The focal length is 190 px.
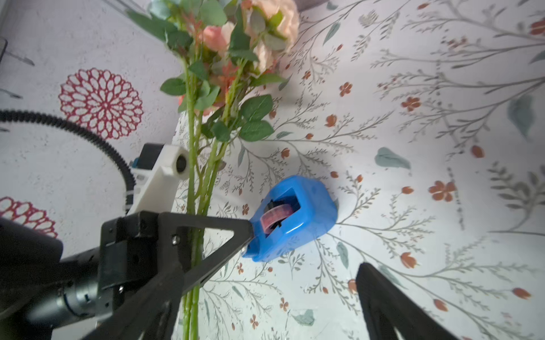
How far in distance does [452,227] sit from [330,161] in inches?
4.59

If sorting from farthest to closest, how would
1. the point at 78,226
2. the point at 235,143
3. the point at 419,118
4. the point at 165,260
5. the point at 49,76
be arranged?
the point at 78,226 > the point at 49,76 > the point at 235,143 > the point at 419,118 > the point at 165,260

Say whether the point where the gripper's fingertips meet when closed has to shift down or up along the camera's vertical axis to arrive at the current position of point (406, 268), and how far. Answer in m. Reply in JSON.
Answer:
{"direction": "down", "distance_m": 0.030}

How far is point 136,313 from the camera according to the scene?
0.065 meters

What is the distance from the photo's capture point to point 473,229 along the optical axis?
140 millimetres

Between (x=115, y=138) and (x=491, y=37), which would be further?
(x=115, y=138)

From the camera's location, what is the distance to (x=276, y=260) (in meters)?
0.244

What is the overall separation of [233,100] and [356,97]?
14.4cm

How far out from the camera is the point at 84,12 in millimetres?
456

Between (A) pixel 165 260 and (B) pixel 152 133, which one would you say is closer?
(A) pixel 165 260

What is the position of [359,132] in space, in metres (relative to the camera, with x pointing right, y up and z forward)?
(0.099, 0.036, 0.213)

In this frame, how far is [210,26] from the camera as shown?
0.687 feet

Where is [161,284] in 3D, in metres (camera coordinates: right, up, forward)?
(-0.045, -0.045, 0.078)

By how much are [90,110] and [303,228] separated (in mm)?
619

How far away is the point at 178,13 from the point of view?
0.667 feet

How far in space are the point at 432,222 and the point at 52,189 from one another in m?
0.744

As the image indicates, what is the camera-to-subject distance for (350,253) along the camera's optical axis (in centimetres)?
19.1

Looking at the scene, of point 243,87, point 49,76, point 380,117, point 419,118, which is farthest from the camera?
point 49,76

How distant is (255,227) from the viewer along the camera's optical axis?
0.723 feet

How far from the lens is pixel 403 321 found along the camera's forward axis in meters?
0.064

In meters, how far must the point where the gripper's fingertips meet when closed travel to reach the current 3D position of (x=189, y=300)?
0.115

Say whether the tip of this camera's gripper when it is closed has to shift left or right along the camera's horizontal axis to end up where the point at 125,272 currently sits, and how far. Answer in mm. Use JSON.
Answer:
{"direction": "left", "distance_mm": 101}

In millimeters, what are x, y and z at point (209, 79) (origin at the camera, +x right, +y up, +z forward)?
(-70, 92, 217)

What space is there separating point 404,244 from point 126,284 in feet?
0.732

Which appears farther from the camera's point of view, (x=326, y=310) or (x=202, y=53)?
(x=202, y=53)

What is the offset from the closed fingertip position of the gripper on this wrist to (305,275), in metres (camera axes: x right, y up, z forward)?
(0.039, -0.064, 0.120)

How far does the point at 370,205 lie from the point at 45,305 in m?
0.292
